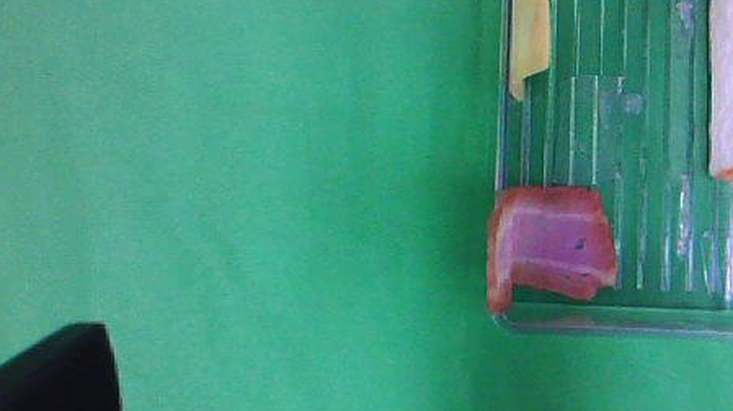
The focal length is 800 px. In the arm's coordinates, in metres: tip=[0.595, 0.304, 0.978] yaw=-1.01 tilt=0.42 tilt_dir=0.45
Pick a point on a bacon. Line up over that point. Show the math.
Bacon: at (549, 232)
Going straight down, the gripper lands at: (401, 264)
Gap right in the image ≈ 0.068 m
Gap up in the image ≈ 0.015 m
Image right, in the arm's axes = (cos(yaw), sin(yaw)) = (cos(-1.01), sin(-1.01)) = (0.532, -0.847)
Image up, in the arm's axes = (-sin(yaw), cos(yaw)) = (0.847, 0.532)
Move = gap right * image right + gap up * image up = 0.068 * (0.532, -0.847) + 0.015 * (0.847, 0.532) = (0.049, -0.050) m
Target = tip + move = (0.595, 0.304) + (0.049, -0.050) = (0.644, 0.254) m
Length of the move = sqrt(0.049^2 + (-0.050)^2) = 0.070 m
Lined up before the move (within 0.02 m)? 0.070 >= 0.02, so no
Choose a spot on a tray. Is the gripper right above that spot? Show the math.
Tray: at (720, 255)
Going straight down, the gripper lands at: (401, 264)
Gap right in the image ≈ 0.148 m
Gap up in the image ≈ 0.006 m
Image right, in the arm's axes = (cos(yaw), sin(yaw)) = (cos(-1.01), sin(-1.01)) = (0.532, -0.847)
Image up, in the arm's axes = (-sin(yaw), cos(yaw)) = (0.847, 0.532)
Move = gap right * image right + gap up * image up = 0.148 * (0.532, -0.847) + 0.006 * (0.847, 0.532) = (0.084, -0.122) m
Target = tip + move = (0.595, 0.304) + (0.084, -0.122) = (0.679, 0.182) m
Length of the move = sqrt(0.084^2 + (-0.122)^2) = 0.148 m
Lined up (within 0.02 m)? 0.148 >= 0.02, so no
